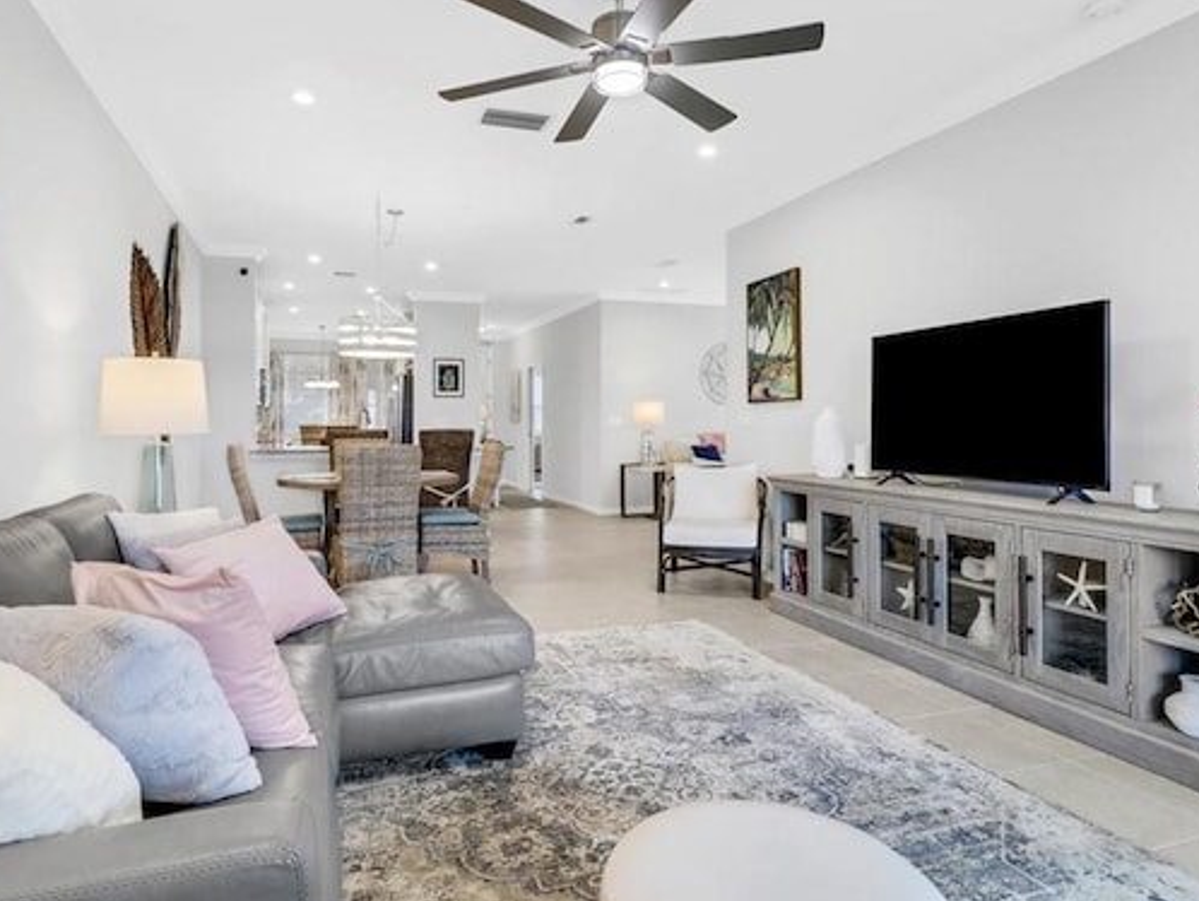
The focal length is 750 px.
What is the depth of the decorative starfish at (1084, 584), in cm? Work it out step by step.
Edges: (1085, 559), (1085, 612)
True size ≈ 19.8 cm
Size in pixels = 612 - 559 = 53 px
Distance = focal length · true size / size in pixels = 750 · 19.8 / 53 = 280.2 cm
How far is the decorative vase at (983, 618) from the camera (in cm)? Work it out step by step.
Edges: (991, 599), (976, 644)
True size ≈ 21.1 cm
Size in pixels = √((991 - 976)² + (644 - 599)²) = 47 px
Distance = focal length · true size / size in pixels = 750 · 21.1 / 47 = 336.7 cm
